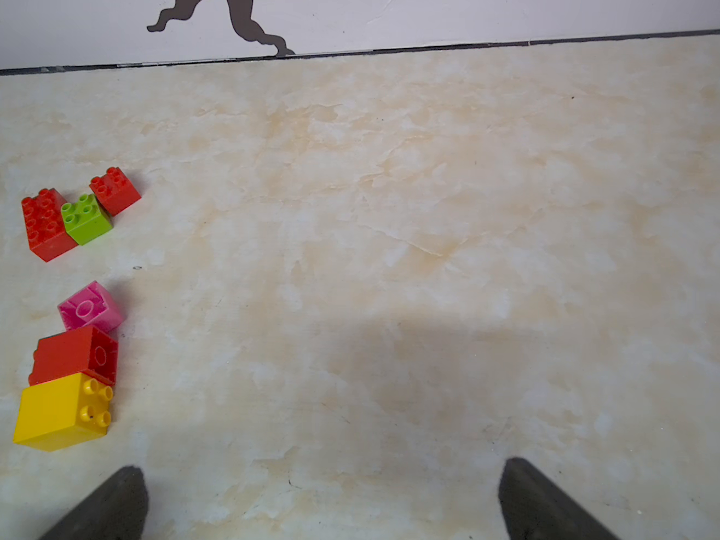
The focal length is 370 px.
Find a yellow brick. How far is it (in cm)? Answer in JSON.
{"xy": [64, 416], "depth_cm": 22.6}
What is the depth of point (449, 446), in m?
0.221
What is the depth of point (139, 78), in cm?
47.5
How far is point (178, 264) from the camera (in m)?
0.316
